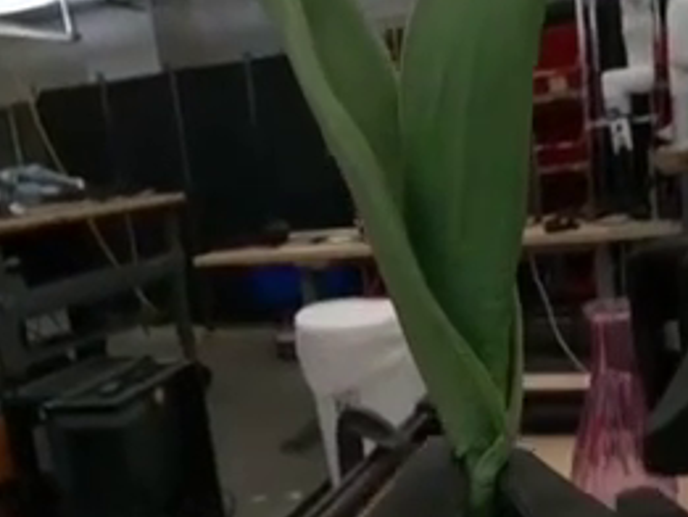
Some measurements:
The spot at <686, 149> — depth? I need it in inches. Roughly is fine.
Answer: Around 92 inches
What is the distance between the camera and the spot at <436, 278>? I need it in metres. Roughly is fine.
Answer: Around 0.11 metres
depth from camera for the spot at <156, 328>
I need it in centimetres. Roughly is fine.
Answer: Around 426 centimetres
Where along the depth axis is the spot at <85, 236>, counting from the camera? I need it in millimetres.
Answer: Around 3928 millimetres
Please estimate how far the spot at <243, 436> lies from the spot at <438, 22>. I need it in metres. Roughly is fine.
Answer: Around 3.24 metres
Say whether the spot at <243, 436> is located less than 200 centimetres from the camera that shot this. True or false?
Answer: False
